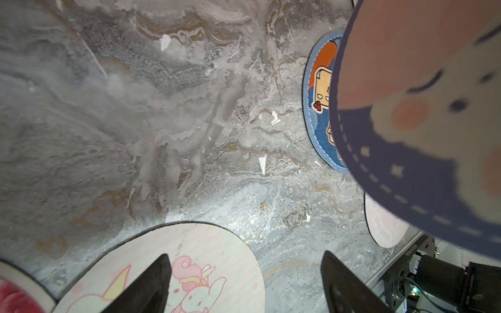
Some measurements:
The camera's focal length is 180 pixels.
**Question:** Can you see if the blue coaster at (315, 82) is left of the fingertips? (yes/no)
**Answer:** no

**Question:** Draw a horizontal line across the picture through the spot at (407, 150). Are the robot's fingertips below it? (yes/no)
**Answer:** yes

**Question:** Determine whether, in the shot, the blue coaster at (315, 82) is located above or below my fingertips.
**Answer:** above

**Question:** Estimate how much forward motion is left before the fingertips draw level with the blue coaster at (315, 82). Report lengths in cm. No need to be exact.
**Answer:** 17

